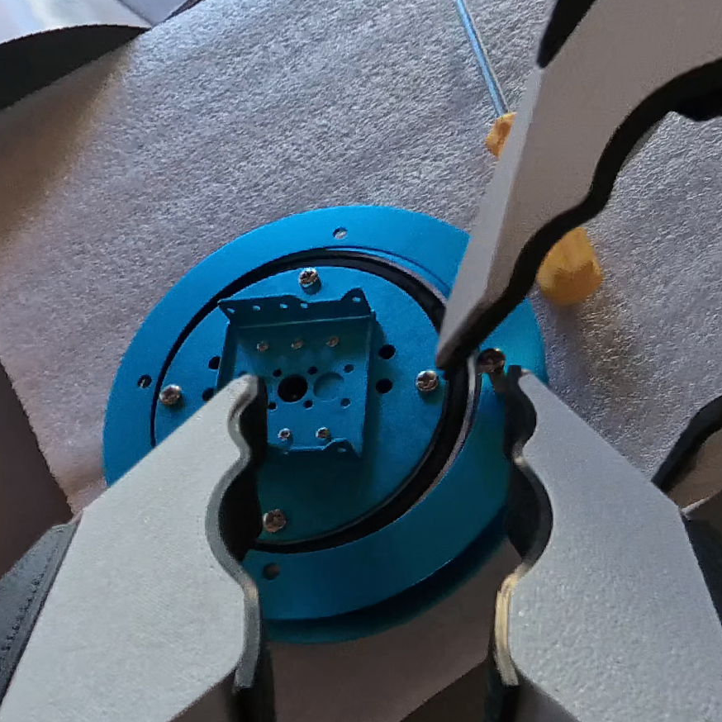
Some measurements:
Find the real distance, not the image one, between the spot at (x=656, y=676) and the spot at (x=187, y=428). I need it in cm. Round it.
roughly 8 cm
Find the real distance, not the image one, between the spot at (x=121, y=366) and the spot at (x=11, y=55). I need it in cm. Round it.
roughly 19 cm
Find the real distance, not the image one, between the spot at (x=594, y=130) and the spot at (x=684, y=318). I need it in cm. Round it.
roughly 9 cm
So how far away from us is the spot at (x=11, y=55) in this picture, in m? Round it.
Maybe 0.31 m.
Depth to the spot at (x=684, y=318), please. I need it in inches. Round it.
Depth: 8 in.
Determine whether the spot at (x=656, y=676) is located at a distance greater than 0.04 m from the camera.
Yep
